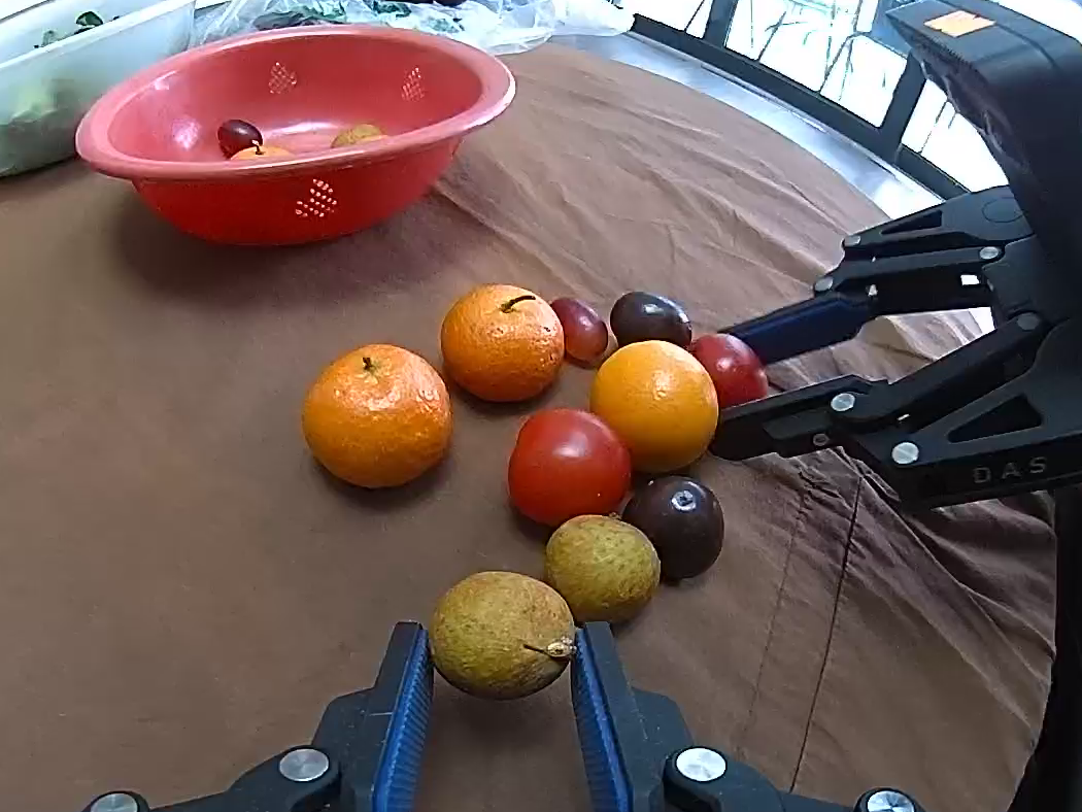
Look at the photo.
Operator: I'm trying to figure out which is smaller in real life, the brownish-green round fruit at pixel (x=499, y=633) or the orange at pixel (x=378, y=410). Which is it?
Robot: the brownish-green round fruit
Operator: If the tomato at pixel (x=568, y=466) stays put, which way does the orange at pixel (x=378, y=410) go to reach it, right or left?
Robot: right
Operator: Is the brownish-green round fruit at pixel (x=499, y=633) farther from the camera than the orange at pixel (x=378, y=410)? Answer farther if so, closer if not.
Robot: closer
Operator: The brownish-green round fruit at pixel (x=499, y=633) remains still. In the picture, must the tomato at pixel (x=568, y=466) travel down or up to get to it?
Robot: down
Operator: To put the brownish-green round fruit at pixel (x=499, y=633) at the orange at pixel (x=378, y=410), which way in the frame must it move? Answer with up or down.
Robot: up
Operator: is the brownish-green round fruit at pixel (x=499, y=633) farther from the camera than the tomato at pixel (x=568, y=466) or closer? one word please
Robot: closer
